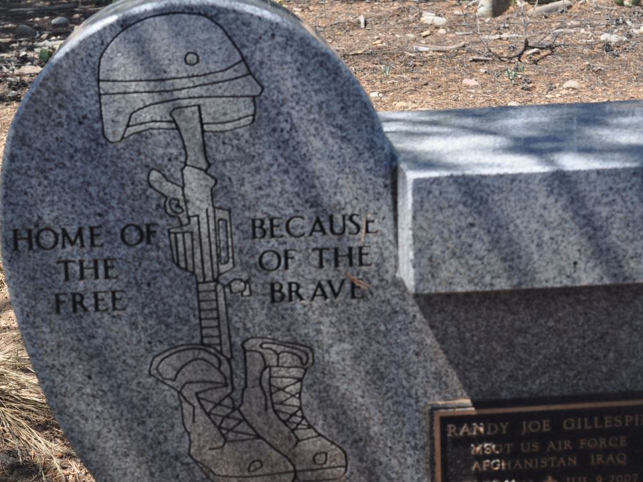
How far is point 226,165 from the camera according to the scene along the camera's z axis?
257cm

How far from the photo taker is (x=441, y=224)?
2.44 m

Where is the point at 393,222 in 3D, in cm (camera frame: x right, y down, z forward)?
(23, -6, 263)

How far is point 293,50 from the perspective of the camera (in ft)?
8.13

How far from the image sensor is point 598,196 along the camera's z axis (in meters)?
2.43

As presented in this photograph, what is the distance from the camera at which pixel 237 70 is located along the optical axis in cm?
249

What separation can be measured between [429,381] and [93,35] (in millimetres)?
1562

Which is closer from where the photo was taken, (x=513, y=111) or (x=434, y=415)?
(x=434, y=415)

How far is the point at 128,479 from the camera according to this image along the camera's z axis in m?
2.85

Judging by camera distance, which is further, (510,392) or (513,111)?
(513,111)

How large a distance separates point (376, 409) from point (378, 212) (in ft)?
2.30

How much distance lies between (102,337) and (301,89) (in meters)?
1.05

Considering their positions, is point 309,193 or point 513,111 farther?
point 513,111

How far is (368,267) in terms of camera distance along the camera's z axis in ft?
8.77

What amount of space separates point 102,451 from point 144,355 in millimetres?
397

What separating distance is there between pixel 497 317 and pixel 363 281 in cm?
46

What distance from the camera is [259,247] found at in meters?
2.65

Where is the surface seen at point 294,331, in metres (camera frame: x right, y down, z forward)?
(-0.09, 0.30, 2.72)

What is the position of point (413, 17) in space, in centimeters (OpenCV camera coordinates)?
(92, -224, 811)

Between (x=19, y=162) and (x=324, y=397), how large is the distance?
1256 millimetres

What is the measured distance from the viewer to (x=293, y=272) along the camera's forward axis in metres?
2.67
